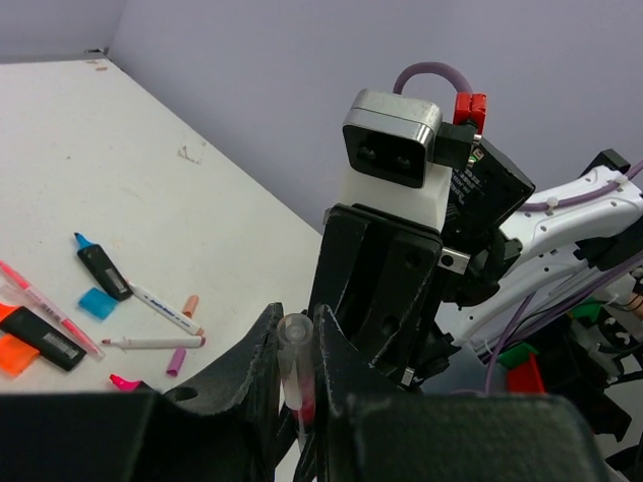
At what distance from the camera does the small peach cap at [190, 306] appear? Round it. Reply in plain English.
From the look of it, the small peach cap at [190, 306] is 20 in from the camera.
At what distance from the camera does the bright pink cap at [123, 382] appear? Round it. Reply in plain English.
From the look of it, the bright pink cap at [123, 382] is 15 in from the camera.
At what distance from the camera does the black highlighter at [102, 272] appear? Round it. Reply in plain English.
From the look of it, the black highlighter at [102, 272] is 18 in from the camera.
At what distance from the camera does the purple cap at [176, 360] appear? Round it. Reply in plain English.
From the look of it, the purple cap at [176, 360] is 17 in from the camera.
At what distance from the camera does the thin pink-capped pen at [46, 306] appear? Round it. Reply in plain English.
From the look of it, the thin pink-capped pen at [46, 306] is 15 in from the camera.
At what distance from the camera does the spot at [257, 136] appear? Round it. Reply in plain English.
From the look of it, the spot at [257, 136] is 32 in from the camera.
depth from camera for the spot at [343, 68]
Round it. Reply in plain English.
From the lens, the spot at [343, 68] is about 29 in away.
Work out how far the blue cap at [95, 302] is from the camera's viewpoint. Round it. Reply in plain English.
Measured from the camera, the blue cap at [95, 302] is 17 in away.
